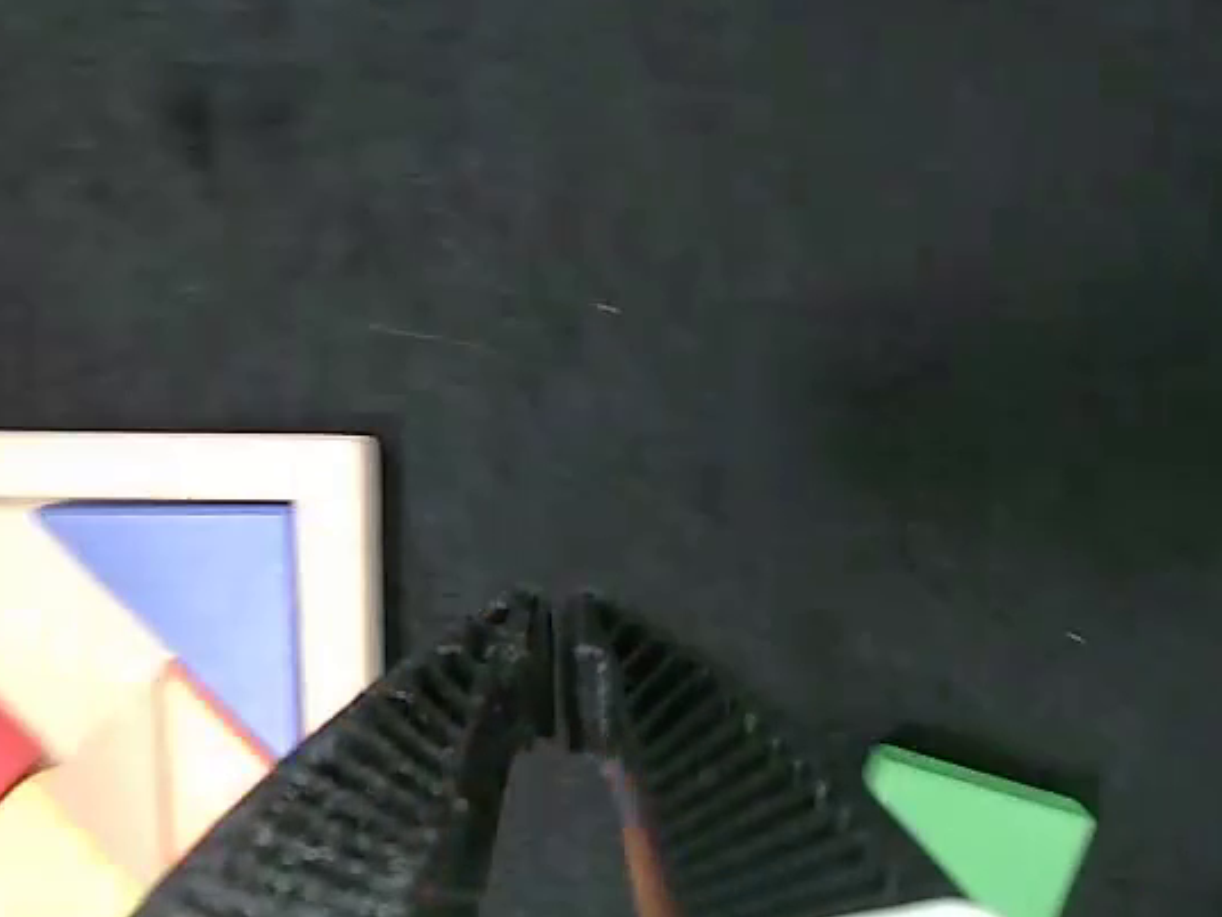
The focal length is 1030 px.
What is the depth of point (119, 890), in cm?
18.9
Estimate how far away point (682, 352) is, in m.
0.174
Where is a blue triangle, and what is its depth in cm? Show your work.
Pixel: (201, 569)
Edges: (160, 635), (287, 511)
Size in pixels = √((287 - 160)² + (635 - 511)²) = 177 px
Physical size ≈ 3.2 cm
Distance from the camera = focal length × physical size / size in pixels = 1030 × 3.2 / 177 = 18.6 cm
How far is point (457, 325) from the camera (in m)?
0.176
